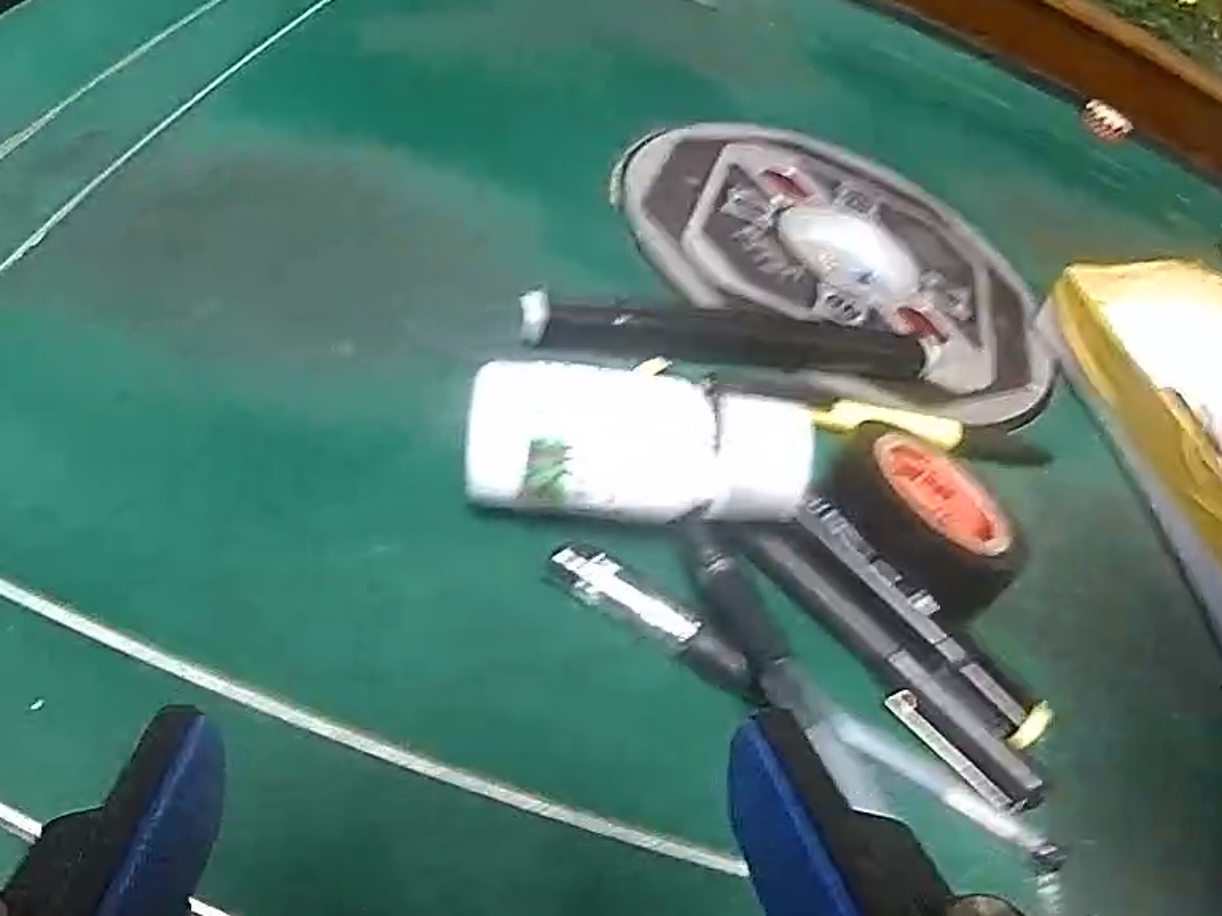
**Compared with the white bottle near (563, 438), which side edge of the frame is the black marker near (926, 698) farther from, right or left?**
Left.

**From the viewpoint of someone looking back toward the camera, is the black tape roll near (916, 504) right of the white bottle near (563, 438)?**
No.

**If you crop this photo from the bottom edge upward, is the black marker near (926, 698) the last of the two to be cut away, compared with the black tape roll near (916, 504)?**
No.

